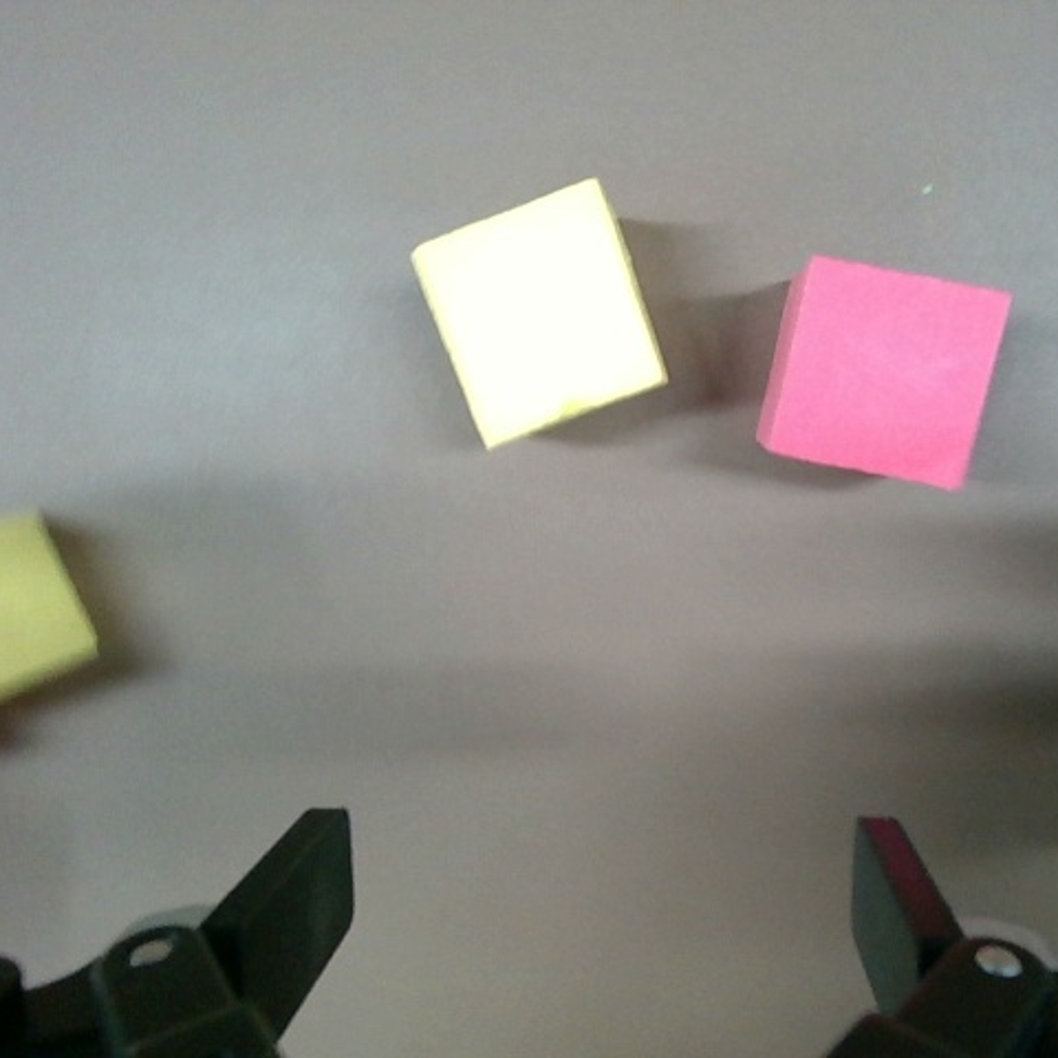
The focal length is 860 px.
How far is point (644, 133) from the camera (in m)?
0.305
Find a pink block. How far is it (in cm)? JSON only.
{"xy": [882, 364], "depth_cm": 25.5}
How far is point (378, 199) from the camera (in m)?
0.313
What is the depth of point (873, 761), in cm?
33.8
